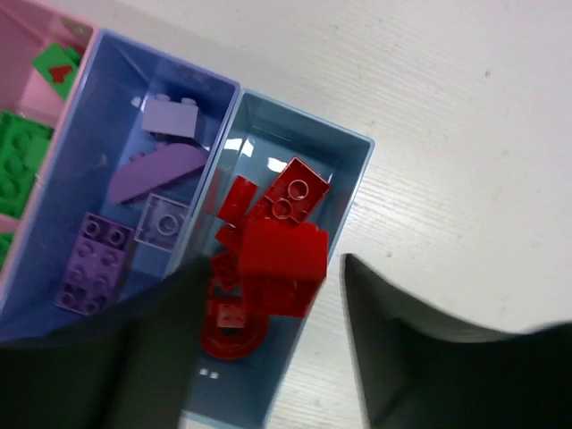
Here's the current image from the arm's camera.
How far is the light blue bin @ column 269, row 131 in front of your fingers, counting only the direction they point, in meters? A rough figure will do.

0.11 meters

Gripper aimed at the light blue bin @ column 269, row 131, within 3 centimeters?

Yes

